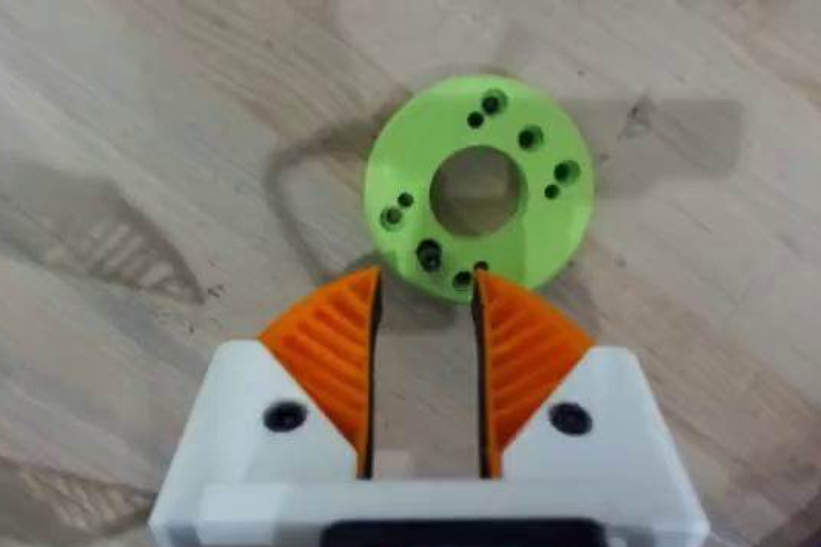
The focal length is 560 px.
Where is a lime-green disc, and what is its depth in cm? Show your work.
Pixel: (482, 110)
Endpoints: (365, 188), (593, 188)
Apparent size = 593 - 365 = 228 px
Physical size ~ 8.7 cm
Depth = focal length * physical size / apparent size = 560 * 8.7 / 228 = 21.4 cm
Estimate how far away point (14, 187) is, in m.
0.24
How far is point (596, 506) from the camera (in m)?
0.11
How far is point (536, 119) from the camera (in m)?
0.21
